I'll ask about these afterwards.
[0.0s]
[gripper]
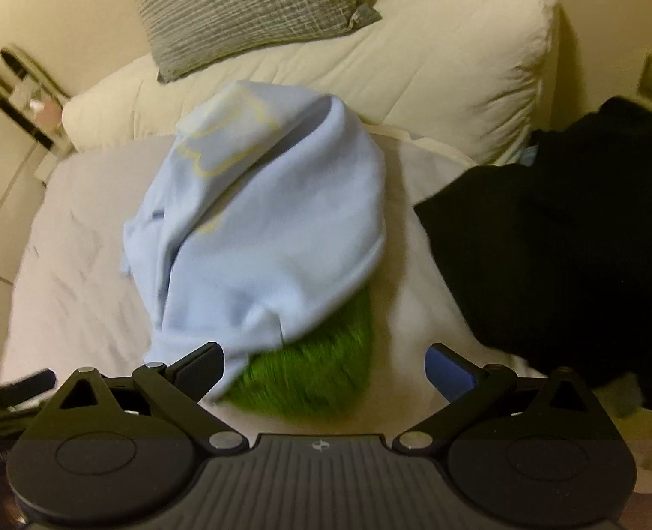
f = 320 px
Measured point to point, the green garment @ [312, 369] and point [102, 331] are 437 millimeters apart.
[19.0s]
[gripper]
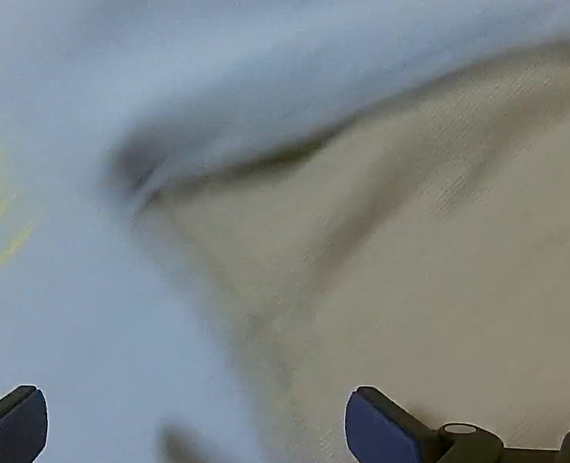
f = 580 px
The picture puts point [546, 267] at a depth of 202 millimeters.
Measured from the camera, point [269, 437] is 205 millimeters away.
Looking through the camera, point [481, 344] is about 200 millimeters away.
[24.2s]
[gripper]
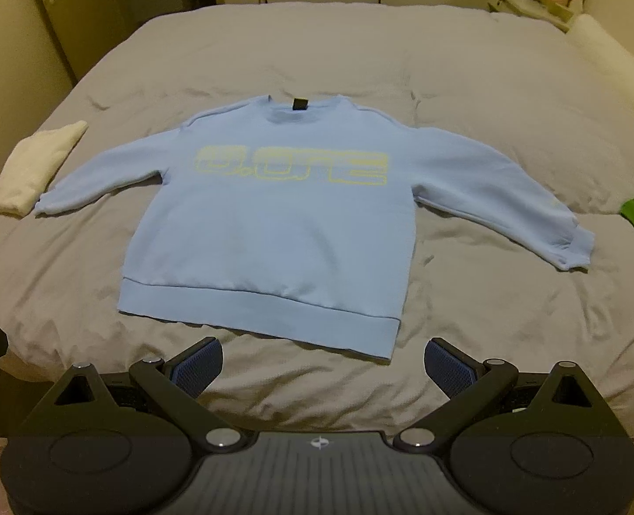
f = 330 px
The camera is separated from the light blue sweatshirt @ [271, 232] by 539 millimeters.
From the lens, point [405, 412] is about 402 millimeters away.
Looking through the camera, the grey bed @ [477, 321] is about 453 millimeters away.
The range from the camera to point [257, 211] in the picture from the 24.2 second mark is 562 millimeters.
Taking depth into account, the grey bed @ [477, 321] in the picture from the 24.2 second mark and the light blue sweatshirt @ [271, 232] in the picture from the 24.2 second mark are 359 millimeters apart.
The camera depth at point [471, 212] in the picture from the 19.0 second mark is 214 millimeters.
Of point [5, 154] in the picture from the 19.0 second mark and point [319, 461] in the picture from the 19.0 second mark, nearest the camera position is point [319, 461] in the picture from the 19.0 second mark.
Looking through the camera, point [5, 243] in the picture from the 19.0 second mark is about 244 millimeters away.
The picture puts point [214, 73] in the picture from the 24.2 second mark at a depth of 786 millimeters.
